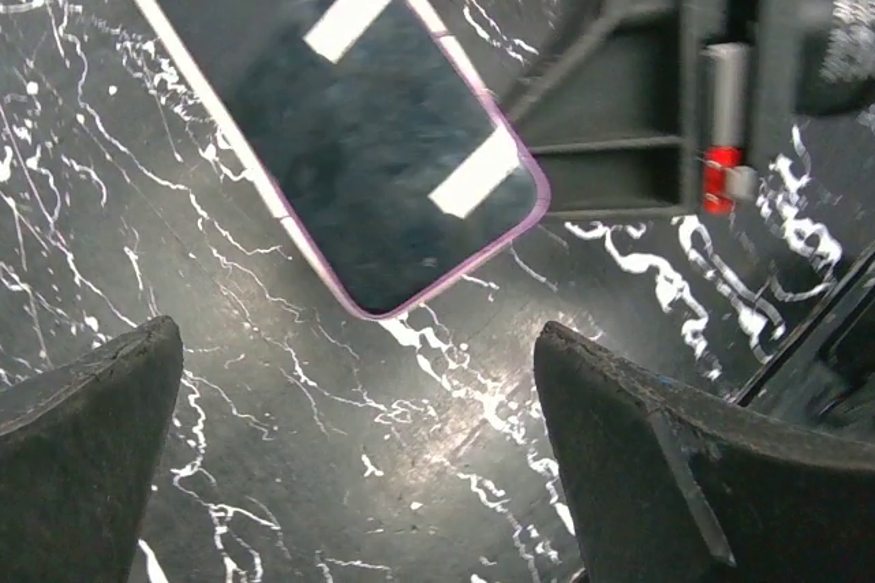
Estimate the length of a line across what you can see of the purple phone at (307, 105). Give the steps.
True size ≈ 7.7 cm
Endpoints: (236, 152), (440, 20)
Apparent size = √((440 - 236)² + (152 - 20)²) = 243 px
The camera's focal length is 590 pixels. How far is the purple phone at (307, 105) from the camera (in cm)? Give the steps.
Distance = focal length · true size / apparent size = 590 · 7.7 / 243 = 18.7 cm
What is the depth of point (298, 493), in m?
0.34
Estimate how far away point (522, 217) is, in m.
0.18
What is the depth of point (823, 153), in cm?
41.4
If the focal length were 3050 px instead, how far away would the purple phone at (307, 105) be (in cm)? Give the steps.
Distance = focal length · true size / apparent size = 3050 · 7.7 / 243 = 96.6 cm
